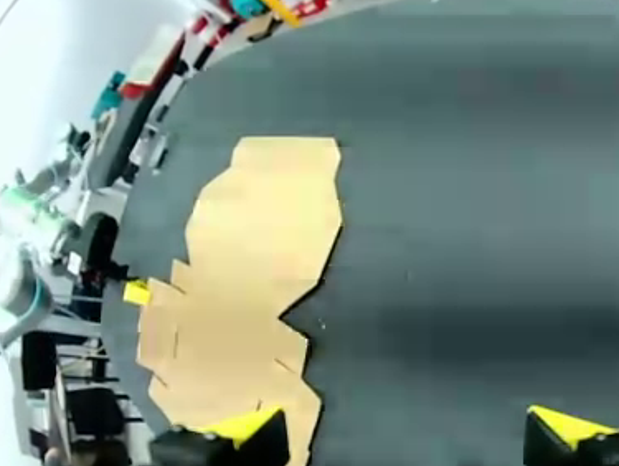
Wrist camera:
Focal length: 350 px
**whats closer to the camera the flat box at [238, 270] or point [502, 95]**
point [502, 95]

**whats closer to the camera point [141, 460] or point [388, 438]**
point [388, 438]

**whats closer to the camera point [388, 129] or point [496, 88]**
point [496, 88]

